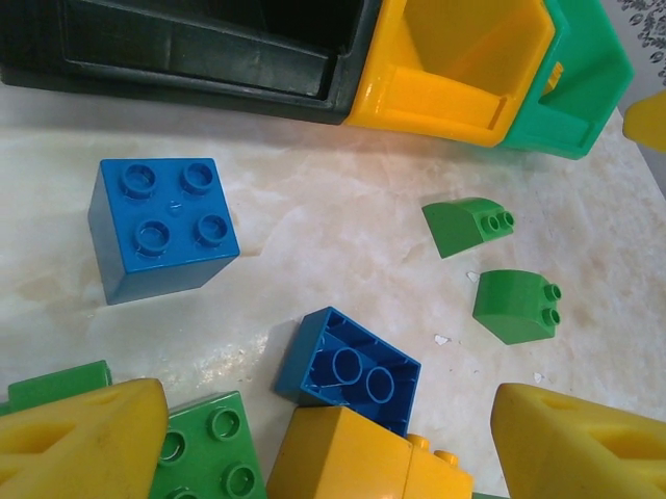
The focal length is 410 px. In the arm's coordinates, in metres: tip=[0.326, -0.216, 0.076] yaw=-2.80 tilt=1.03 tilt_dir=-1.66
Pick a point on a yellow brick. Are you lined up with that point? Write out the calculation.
Yellow brick: pixel (354, 457)
Spot straight below the gripper: (252, 412)
Offset right in the picture ~ 0.029 m
Offset up in the picture ~ -0.013 m
Picture right, in the arm's axes = (cos(yaw), sin(yaw)) = (cos(-2.80), sin(-2.80)) = (-0.942, -0.335)
Picture up, in the arm's axes = (-sin(yaw), cos(yaw)) = (0.335, -0.942)
Move = offset right * picture right + offset up * picture up = 0.029 * (-0.942, -0.335) + (-0.013) * (0.335, -0.942) = (-0.032, 0.003) m
Goal = tip + move = (0.326, -0.216) + (-0.032, 0.003) = (0.294, -0.213) m
Length of the move = sqrt((-0.032)**2 + 0.003**2) = 0.032 m
Lined up (within 0.02 m)? 0.032 >= 0.02, so no
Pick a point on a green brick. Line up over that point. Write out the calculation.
Green brick: pixel (208, 447)
Spot straight below the gripper: (252, 412)
Offset right in the picture ~ -0.012 m
Offset up in the picture ~ -0.011 m
Picture right, in the arm's axes = (cos(yaw), sin(yaw)) = (cos(-2.80), sin(-2.80)) = (-0.942, -0.335)
Picture up, in the arm's axes = (-sin(yaw), cos(yaw)) = (0.335, -0.942)
Move = offset right * picture right + offset up * picture up = -0.012 * (-0.942, -0.335) + (-0.011) * (0.335, -0.942) = (0.008, 0.014) m
Goal = tip + move = (0.326, -0.216) + (0.008, 0.014) = (0.334, -0.202) m
Length of the move = sqrt(0.008**2 + 0.014**2) = 0.016 m
Lined up before the move (within 0.02 m)? 0.016 < 0.02, so yes
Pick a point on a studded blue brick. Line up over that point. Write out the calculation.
Studded blue brick: pixel (161, 224)
Spot straight below the gripper: (252, 412)
Offset right in the picture ~ -0.040 m
Offset up in the picture ~ 0.042 m
Picture right, in the arm's axes = (cos(yaw), sin(yaw)) = (cos(-2.80), sin(-2.80)) = (-0.942, -0.335)
Picture up, in the arm's axes = (-sin(yaw), cos(yaw)) = (0.335, -0.942)
Move = offset right * picture right + offset up * picture up = -0.040 * (-0.942, -0.335) + 0.042 * (0.335, -0.942) = (0.052, -0.026) m
Goal = tip + move = (0.326, -0.216) + (0.052, -0.026) = (0.378, -0.242) m
Length of the move = sqrt(0.052**2 + (-0.026)**2) = 0.058 m
Lined up before the move (within 0.02 m)? 0.058 >= 0.02, so no
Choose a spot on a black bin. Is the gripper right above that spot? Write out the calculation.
Black bin: pixel (208, 52)
Spot straight below the gripper: (252, 412)
Offset right in the picture ~ -0.037 m
Offset up in the picture ~ 0.108 m
Picture right, in the arm's axes = (cos(yaw), sin(yaw)) = (cos(-2.80), sin(-2.80)) = (-0.942, -0.335)
Picture up, in the arm's axes = (-sin(yaw), cos(yaw)) = (0.335, -0.942)
Move = offset right * picture right + offset up * picture up = -0.037 * (-0.942, -0.335) + 0.108 * (0.335, -0.942) = (0.071, -0.089) m
Goal = tip + move = (0.326, -0.216) + (0.071, -0.089) = (0.397, -0.305) m
Length of the move = sqrt(0.071**2 + (-0.089)**2) = 0.114 m
Lined up (within 0.02 m)? 0.114 >= 0.02, so no
